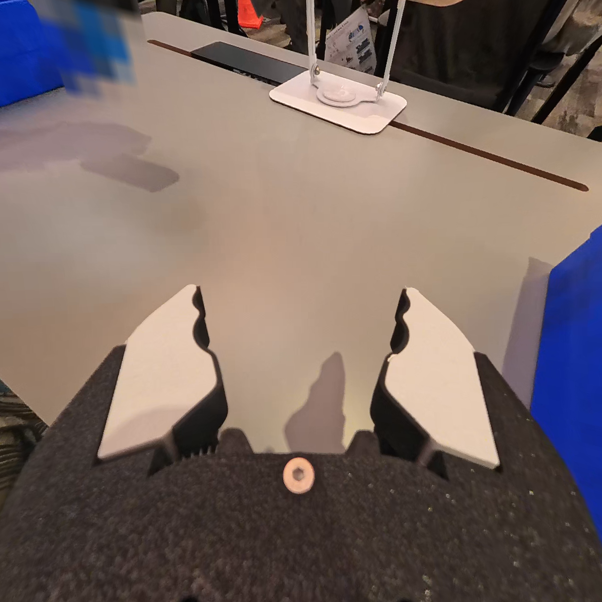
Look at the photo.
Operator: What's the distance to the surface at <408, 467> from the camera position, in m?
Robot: Roughly 0.051 m from the viewpoint.
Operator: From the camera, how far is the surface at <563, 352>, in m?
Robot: I'd estimate 0.203 m.
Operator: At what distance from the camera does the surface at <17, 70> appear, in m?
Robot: Estimated at 0.396 m.
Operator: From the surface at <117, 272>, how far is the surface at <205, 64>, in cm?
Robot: It comes to 54.2 cm.
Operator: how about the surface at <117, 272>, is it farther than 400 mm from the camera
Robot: no
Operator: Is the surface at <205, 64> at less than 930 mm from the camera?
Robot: yes
